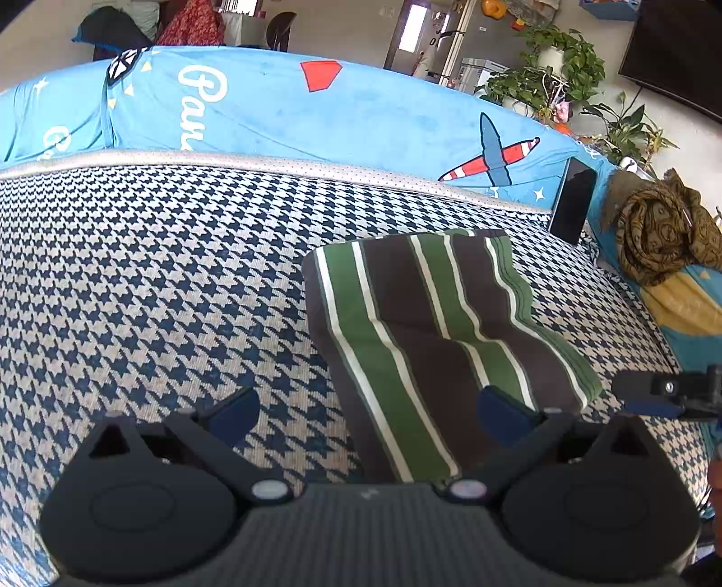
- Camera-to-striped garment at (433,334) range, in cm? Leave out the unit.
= 24.0
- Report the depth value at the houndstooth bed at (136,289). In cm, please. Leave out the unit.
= 24.1
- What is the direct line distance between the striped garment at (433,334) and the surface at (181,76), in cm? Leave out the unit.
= 49.9
